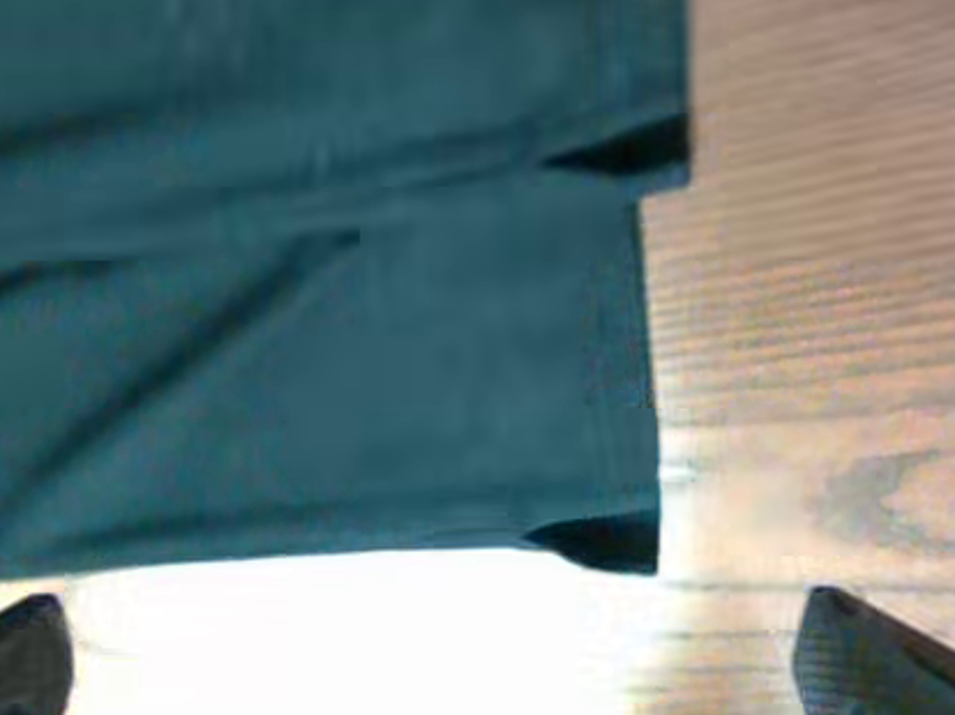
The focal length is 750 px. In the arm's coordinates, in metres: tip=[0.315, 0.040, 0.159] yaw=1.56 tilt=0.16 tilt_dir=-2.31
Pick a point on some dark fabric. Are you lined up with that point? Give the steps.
Dark fabric: pixel (169, 268)
Where the gripper would land: (490, 321)
Offset right in the image ≈ -0.113 m
Offset up in the image ≈ 0.016 m
Image right, in the arm's axes = (cos(yaw), sin(yaw)) = (cos(1.56), sin(1.56)) = (0.011, 1.000)
Image up, in the arm's axes = (-sin(yaw), cos(yaw)) = (-1.000, 0.011)
Move = offset right · image right + offset up · image up = -0.113 · (0.011, 1.000) + 0.016 · (-1.000, 0.011) = (-0.017, -0.113) m
Goal = tip + move = (0.315, 0.040) + (-0.017, -0.113) = (0.298, -0.073) m
Length of the move = √((-0.017)² + (-0.113)²) = 0.114 m
Lined up (within 0.02 m)? 0.114 ≥ 0.02, so no
